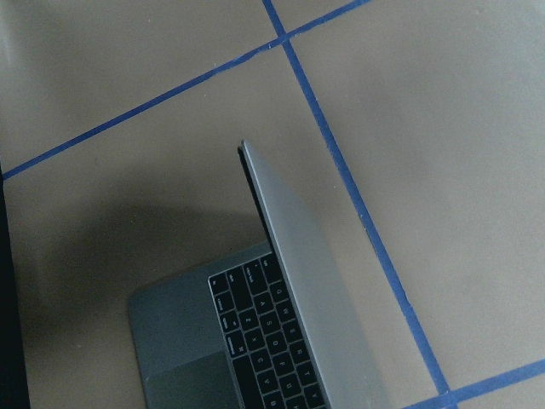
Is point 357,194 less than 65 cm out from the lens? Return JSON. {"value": true}
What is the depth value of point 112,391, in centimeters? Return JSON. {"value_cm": 40.1}
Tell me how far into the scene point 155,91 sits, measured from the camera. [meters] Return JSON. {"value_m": 0.486}
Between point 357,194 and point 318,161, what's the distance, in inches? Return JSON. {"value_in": 2.1}
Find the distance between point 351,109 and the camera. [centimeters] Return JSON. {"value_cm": 41.7}
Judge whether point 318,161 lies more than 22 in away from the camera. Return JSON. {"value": false}
